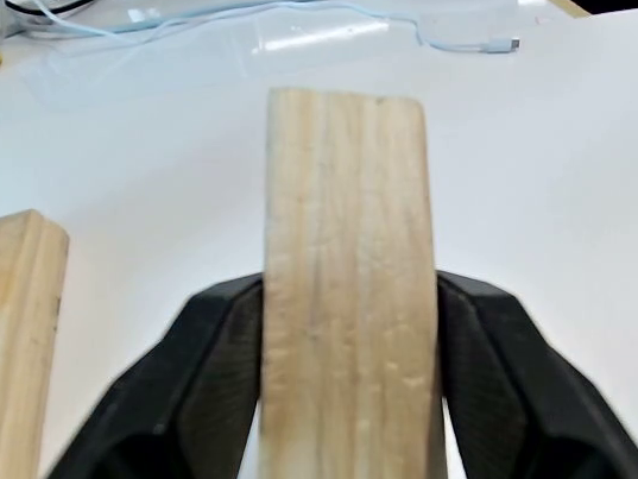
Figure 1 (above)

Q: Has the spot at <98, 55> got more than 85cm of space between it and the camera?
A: no
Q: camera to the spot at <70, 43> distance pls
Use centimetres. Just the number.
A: 41.5
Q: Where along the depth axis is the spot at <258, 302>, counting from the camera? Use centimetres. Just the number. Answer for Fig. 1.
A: 8.2
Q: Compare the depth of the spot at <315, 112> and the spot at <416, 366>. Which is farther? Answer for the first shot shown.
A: spot at <315, 112>
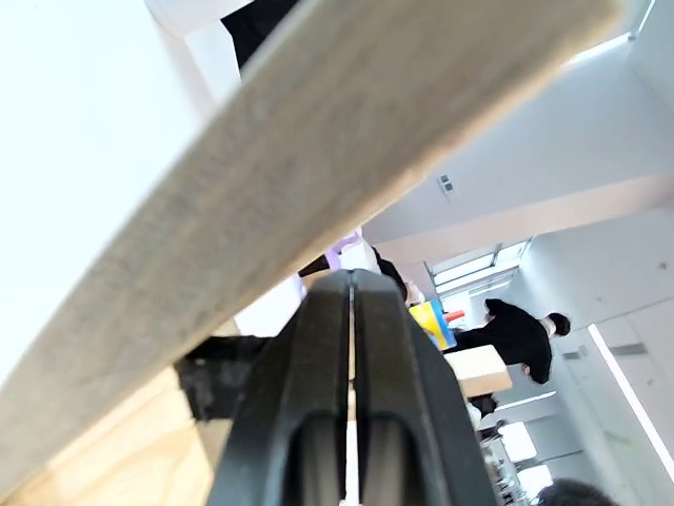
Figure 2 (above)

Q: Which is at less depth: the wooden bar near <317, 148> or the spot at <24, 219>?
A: wooden bar near <317, 148>
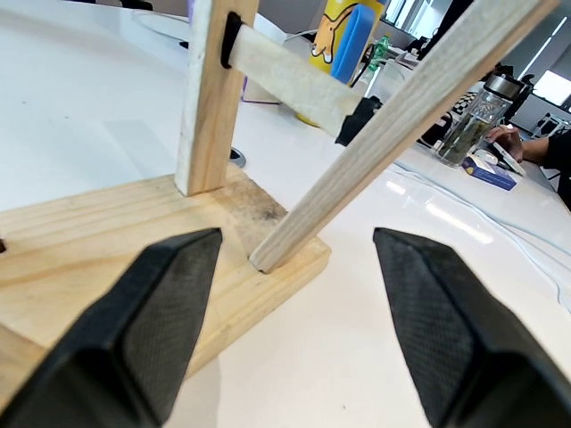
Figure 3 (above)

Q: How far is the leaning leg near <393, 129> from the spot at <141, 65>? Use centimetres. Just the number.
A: 46.5
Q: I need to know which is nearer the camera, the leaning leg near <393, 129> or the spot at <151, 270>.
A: spot at <151, 270>
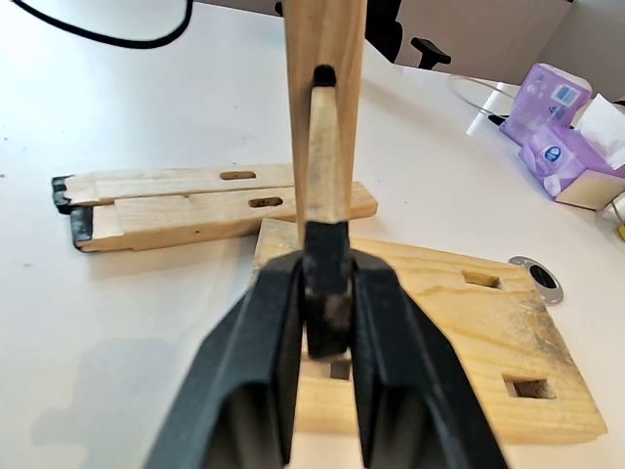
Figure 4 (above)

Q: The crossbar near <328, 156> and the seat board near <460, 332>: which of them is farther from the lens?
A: seat board
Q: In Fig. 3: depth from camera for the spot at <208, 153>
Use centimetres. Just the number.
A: 19.3
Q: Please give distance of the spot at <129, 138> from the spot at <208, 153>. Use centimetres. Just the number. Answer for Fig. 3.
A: 13.6
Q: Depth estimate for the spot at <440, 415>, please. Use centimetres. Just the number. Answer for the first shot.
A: 7.4
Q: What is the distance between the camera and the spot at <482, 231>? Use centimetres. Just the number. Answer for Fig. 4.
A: 32.9
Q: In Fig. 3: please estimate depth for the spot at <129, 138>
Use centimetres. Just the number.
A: 27.3
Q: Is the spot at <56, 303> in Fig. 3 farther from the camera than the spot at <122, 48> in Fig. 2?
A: no
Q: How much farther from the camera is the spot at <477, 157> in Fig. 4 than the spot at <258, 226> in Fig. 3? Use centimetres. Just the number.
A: 25.4
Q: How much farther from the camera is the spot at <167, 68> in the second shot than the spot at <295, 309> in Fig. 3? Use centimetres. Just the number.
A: 15.8
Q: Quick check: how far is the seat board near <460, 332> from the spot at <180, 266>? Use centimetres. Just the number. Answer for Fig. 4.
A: 19.9
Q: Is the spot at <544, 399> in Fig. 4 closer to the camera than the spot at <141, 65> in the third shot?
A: yes
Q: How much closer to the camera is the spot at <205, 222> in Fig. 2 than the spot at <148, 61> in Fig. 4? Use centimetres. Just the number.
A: 33.4
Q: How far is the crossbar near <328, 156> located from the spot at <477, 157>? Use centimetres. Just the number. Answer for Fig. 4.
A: 44.5
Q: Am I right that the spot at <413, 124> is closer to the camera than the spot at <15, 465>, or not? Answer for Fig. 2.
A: yes
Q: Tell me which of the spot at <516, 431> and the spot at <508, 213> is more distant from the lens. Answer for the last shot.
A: spot at <508, 213>
